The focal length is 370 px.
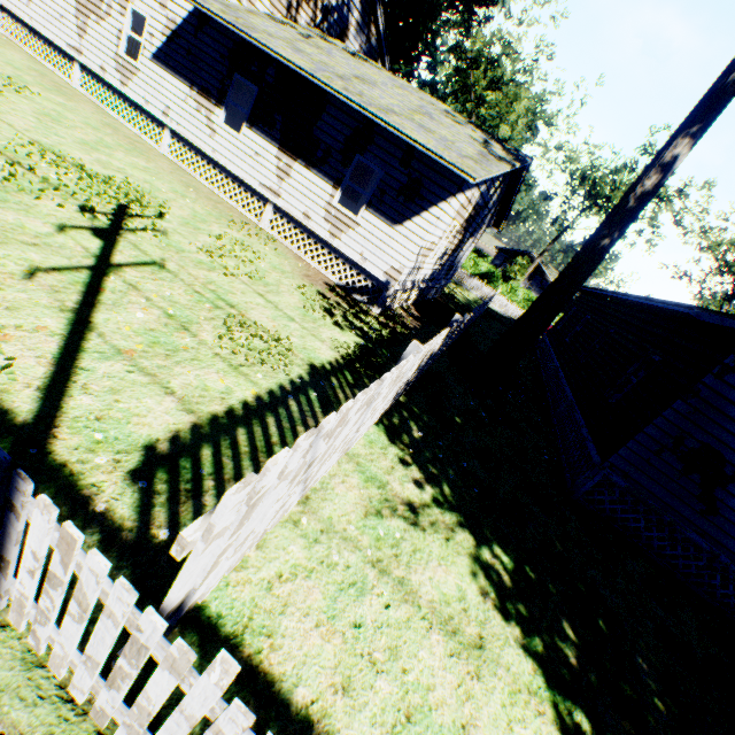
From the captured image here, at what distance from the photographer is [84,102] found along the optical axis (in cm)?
1345

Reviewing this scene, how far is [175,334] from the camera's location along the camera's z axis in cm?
554

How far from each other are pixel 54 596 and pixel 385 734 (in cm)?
267

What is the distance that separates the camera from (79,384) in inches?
157

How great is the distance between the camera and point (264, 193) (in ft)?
39.8

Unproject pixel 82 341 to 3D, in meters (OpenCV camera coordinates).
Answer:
(-3.47, -0.31, 4.47)

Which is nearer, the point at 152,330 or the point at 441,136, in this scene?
the point at 152,330

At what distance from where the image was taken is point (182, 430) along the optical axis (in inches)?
166

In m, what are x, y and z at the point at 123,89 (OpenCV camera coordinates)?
(-8.85, -10.10, 13.33)

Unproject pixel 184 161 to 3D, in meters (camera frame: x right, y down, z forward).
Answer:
(-7.21, -8.12, 14.47)

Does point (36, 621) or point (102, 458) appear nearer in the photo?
point (36, 621)

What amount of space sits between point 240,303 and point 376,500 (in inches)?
188

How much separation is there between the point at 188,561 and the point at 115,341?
3998mm

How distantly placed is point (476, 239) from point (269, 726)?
19.3 m

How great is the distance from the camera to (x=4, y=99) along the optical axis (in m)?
9.46

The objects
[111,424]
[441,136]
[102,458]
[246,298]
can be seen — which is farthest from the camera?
[441,136]

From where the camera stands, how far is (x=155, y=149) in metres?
13.5

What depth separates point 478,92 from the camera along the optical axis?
3553 centimetres

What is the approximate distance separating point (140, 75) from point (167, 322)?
42.9ft

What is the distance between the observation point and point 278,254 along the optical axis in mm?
11406

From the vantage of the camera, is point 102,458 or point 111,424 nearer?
point 102,458

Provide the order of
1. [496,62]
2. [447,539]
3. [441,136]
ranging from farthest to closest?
1. [496,62]
2. [441,136]
3. [447,539]

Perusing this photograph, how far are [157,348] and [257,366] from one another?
1466mm
